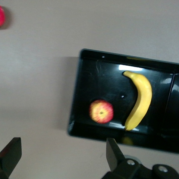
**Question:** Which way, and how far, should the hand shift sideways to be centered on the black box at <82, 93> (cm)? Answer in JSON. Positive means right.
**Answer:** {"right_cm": 4.3}

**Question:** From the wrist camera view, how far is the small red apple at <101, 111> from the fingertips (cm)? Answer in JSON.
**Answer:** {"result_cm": 27.4}

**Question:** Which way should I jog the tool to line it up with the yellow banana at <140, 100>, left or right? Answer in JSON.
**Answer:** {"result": "right"}

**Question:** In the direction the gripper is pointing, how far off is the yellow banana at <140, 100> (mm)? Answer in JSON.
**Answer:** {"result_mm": 277}

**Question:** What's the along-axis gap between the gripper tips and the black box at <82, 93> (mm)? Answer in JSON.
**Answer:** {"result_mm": 324}

